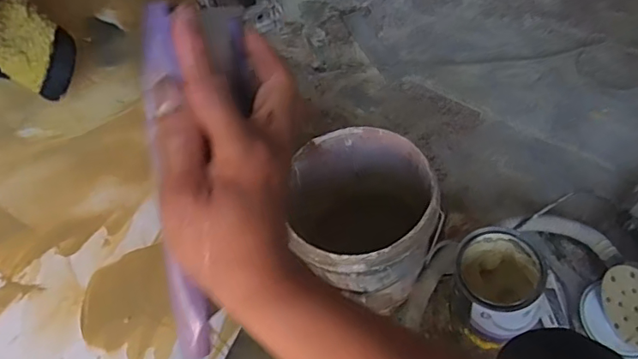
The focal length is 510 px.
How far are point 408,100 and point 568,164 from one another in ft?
1.373

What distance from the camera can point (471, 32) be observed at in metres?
1.394

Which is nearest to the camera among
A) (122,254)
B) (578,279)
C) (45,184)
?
(45,184)

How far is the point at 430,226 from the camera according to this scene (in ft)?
2.626

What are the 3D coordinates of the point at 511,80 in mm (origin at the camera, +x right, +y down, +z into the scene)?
(497, -257, 1253)

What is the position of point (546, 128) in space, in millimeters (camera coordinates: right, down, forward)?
(547, -123, 1165)

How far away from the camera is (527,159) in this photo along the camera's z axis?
1.124m

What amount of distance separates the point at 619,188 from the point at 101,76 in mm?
1028

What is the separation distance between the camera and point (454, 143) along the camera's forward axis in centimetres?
118.2

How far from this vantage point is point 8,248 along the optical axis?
0.285m

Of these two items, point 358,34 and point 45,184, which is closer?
point 45,184

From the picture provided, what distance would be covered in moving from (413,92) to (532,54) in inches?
13.93

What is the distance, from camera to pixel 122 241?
1.135 ft

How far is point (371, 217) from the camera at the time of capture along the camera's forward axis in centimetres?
99.8

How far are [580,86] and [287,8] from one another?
3.056ft

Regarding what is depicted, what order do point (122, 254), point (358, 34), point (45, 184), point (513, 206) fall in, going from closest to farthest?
point (45, 184), point (122, 254), point (513, 206), point (358, 34)

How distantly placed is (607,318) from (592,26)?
86.9 centimetres

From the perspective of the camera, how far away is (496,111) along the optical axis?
47.59 inches

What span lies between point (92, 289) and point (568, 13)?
1.443m

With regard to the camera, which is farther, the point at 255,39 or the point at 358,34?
the point at 358,34

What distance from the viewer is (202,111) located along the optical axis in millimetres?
311

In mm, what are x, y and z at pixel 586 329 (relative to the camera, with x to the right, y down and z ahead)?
(470, 264, 871)

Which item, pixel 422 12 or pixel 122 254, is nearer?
pixel 122 254
